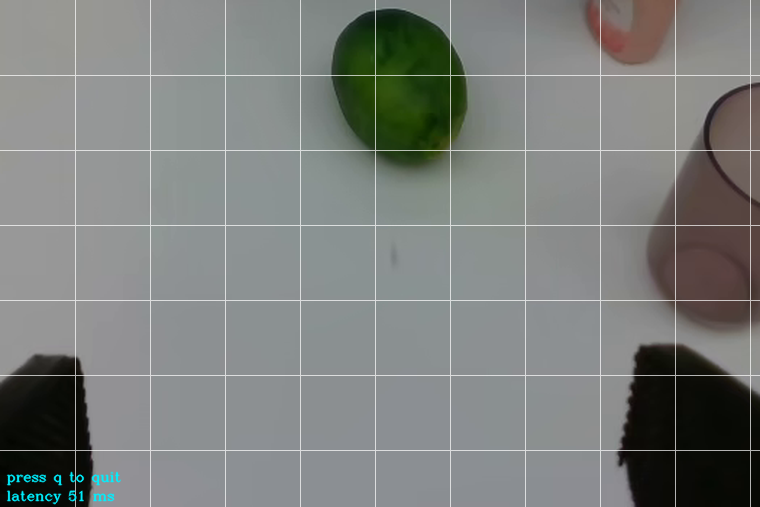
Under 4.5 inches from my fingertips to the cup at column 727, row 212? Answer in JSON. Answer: {"value": false}
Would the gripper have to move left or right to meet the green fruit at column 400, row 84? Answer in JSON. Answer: {"value": "right"}
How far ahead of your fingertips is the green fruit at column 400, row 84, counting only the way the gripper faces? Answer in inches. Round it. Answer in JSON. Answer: {"value_in": 12}
